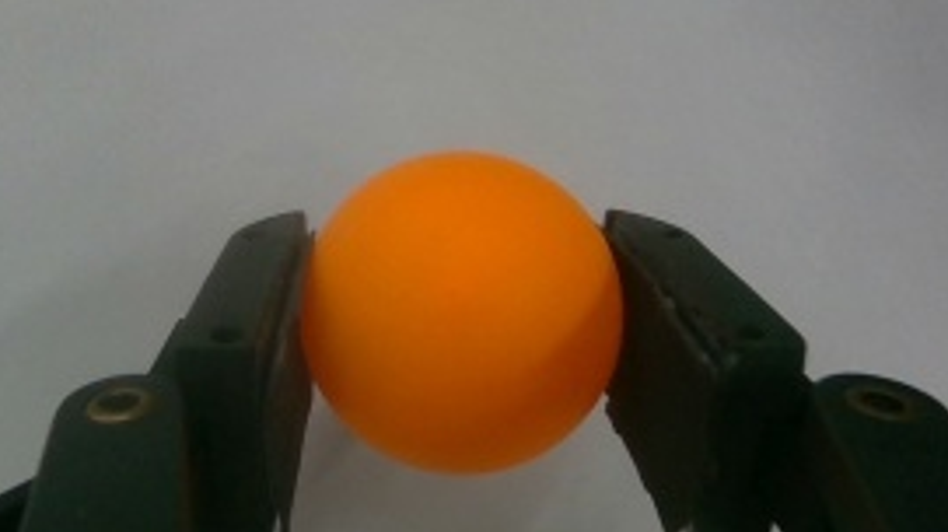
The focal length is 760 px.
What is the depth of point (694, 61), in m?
0.196
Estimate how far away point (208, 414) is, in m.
0.071
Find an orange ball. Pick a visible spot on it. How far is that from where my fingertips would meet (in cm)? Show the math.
Where the fingertips would meet: pixel (446, 278), depth ≈ 11.4 cm
Orange ball: pixel (460, 316), depth ≈ 6.9 cm
Ahead = object depth − fingertip depth = 6.9 − 11.4 = -4.5 cm
Right of the fingertips ≈ -0.2 cm
Down from the fingertips ≈ 0.1 cm
Straight-line distance = √(ahead² + right² + down²) = √((-4.5)² + (-0.2)² + 0.1²) = 4.5 cm
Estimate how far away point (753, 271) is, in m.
0.167
